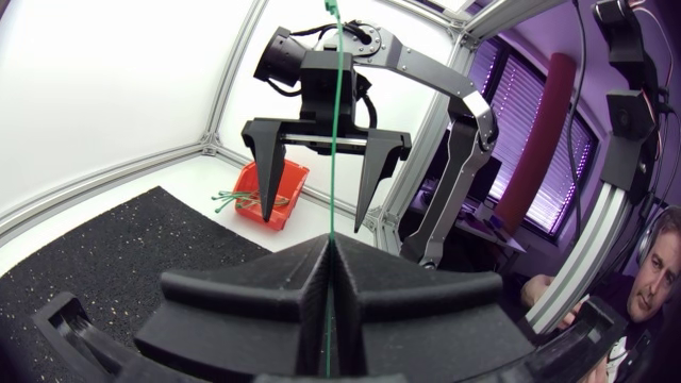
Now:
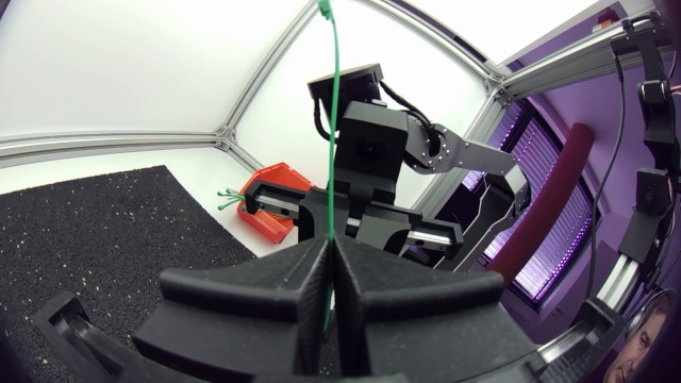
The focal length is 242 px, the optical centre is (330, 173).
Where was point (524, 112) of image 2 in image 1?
[500, 51]
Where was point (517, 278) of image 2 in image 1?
[528, 214]
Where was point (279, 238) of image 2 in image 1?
[280, 225]
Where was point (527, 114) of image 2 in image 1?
[503, 52]
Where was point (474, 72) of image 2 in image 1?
[434, 24]
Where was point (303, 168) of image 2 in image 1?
[290, 153]
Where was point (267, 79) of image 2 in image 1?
[235, 77]
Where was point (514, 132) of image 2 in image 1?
[494, 72]
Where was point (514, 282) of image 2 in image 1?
[526, 219]
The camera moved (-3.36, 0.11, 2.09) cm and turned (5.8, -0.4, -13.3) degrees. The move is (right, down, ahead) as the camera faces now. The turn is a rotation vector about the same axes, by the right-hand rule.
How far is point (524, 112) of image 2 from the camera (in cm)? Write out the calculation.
In image 1: (500, 51)
Lens distortion: too large to triangulate
Estimated depth ≈ 204.1 cm
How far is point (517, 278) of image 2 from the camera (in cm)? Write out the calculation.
In image 1: (528, 214)
Lens distortion: too large to triangulate
Estimated depth ≈ 215.6 cm
